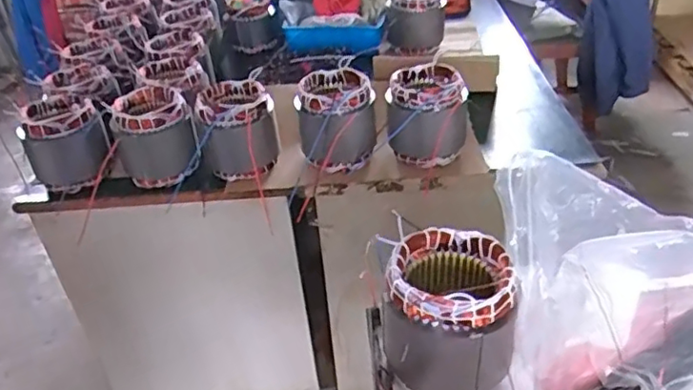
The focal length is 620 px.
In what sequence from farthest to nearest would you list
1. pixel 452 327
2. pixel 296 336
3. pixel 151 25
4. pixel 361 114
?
1. pixel 151 25
2. pixel 296 336
3. pixel 361 114
4. pixel 452 327

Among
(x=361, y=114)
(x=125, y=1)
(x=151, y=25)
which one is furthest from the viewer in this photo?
(x=125, y=1)

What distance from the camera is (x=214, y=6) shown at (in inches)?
75.52

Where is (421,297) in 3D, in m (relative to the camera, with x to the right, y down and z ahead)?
(0.081, 0.111, 0.664)

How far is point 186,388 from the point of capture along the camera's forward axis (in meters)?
1.655

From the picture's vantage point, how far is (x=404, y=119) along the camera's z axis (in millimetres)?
1214

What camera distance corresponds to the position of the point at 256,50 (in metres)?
1.955

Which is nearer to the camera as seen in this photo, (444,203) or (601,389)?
(601,389)

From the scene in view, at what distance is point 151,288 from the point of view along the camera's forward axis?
58.78 inches

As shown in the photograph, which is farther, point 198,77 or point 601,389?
point 198,77

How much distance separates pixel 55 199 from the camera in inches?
51.64

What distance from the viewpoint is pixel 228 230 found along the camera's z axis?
1.364 m

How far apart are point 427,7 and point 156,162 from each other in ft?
2.957

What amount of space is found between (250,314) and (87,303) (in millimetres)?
406

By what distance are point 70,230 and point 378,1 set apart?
112.9 centimetres

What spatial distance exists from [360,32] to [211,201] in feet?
2.377

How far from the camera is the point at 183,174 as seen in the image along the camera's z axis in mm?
1292

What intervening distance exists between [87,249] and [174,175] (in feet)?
1.019

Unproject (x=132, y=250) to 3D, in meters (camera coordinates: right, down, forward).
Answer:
(-0.491, 0.126, 1.409)

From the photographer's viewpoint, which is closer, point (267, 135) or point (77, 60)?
point (267, 135)

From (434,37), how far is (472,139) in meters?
0.653

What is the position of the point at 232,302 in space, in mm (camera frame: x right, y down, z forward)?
(-281, 265, 1517)

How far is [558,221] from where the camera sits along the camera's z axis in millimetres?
735
